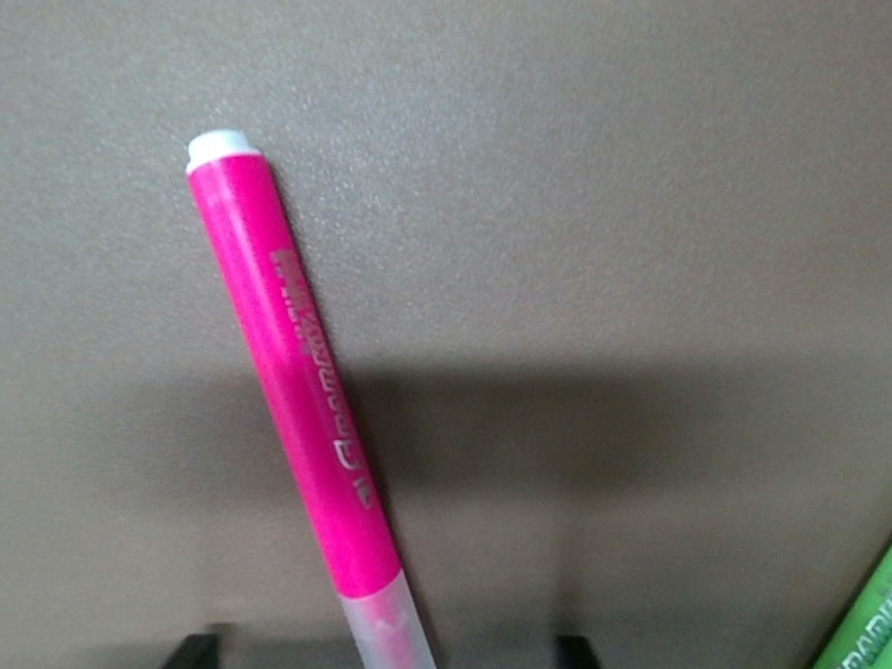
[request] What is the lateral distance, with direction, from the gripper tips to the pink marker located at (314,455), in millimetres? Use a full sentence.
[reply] I need to move sideways to line up with the pink marker located at (314,455), and the move is 12 millimetres to the left.
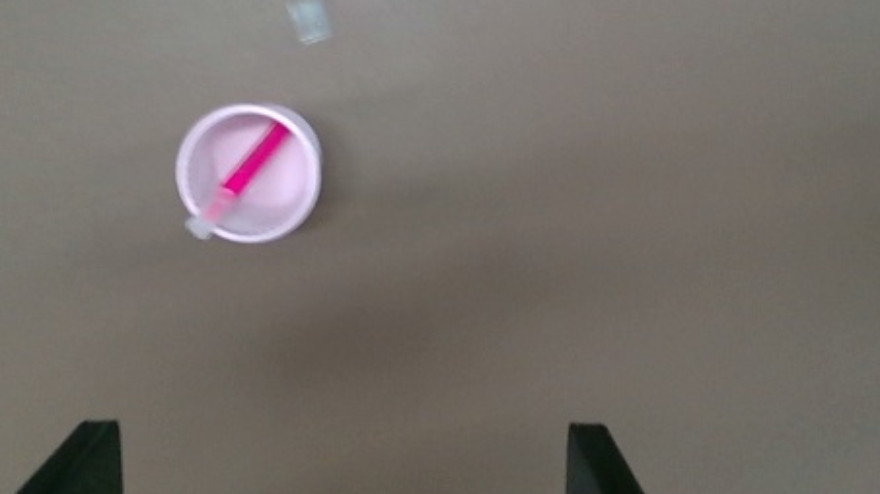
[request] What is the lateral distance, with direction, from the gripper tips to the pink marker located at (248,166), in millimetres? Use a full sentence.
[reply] I need to move sideways to line up with the pink marker located at (248,166), and the move is 97 millimetres to the left.
